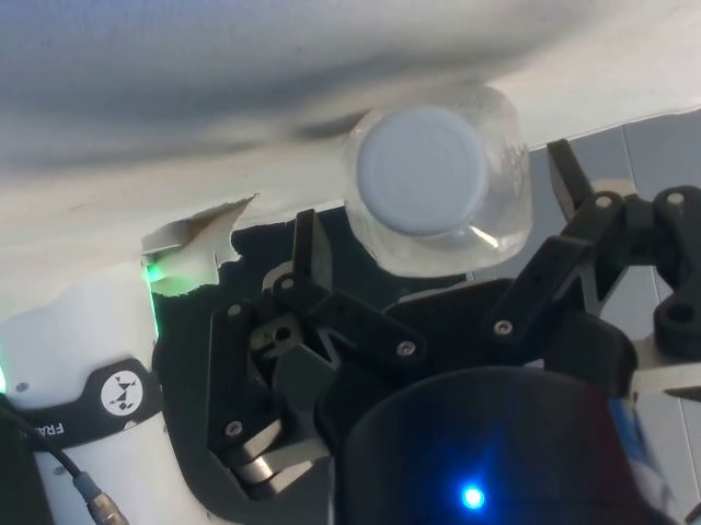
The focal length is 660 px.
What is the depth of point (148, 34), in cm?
10.8
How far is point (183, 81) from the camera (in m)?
0.139
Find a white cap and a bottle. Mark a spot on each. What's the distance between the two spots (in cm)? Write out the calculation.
White cap: at (422, 159), depth ≈ 15.9 cm
Bottle: at (439, 191), depth ≈ 15.9 cm
Difference across the image ≈ 0.9 cm
Depth difference = 15.9 − 15.9 = 0.0 cm
Straight-line distance = √(difference across the image² + depth difference²) = √(0.9² + 0.0²) = 0.9 cm
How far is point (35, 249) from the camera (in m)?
0.440
